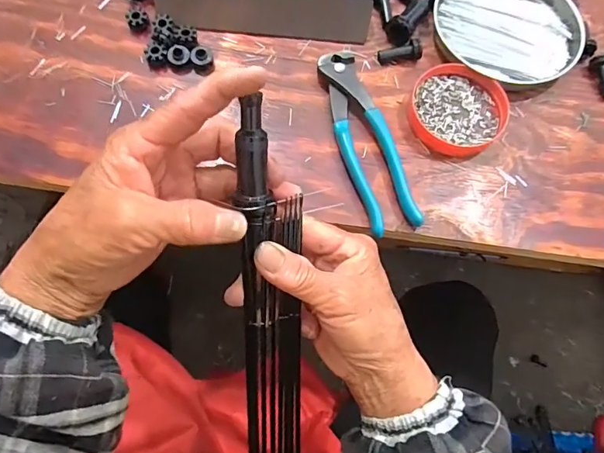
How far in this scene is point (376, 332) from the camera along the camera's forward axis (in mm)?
257

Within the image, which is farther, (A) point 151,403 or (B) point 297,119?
(A) point 151,403

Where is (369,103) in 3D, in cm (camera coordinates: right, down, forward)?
(5.5, -10.1, 35.6)

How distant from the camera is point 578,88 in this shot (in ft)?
1.282

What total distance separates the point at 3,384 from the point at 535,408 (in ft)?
3.693

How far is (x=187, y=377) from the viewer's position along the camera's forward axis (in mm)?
536

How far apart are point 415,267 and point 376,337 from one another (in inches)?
35.91

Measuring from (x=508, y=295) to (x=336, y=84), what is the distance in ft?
3.057

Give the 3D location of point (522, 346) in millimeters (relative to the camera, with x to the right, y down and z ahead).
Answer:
(545, 297, 1068)

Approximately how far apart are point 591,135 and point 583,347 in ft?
2.969

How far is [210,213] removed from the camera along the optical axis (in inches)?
9.08

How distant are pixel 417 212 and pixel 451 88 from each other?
127mm

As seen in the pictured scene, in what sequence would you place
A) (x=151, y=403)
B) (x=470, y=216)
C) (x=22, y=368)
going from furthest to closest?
1. (x=151, y=403)
2. (x=470, y=216)
3. (x=22, y=368)

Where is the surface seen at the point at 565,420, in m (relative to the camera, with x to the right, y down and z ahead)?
(0.617, 0.453, 1.009)

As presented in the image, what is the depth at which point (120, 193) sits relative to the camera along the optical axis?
218 mm

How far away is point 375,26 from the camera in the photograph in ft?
1.332

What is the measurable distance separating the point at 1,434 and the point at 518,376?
109.7 centimetres

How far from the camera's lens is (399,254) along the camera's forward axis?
113.6 centimetres

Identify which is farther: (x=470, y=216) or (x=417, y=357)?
(x=470, y=216)

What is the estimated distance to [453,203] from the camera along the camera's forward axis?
0.343m

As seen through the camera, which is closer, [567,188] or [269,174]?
[269,174]

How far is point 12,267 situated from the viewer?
0.762ft

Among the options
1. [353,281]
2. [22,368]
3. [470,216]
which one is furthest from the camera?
[470,216]
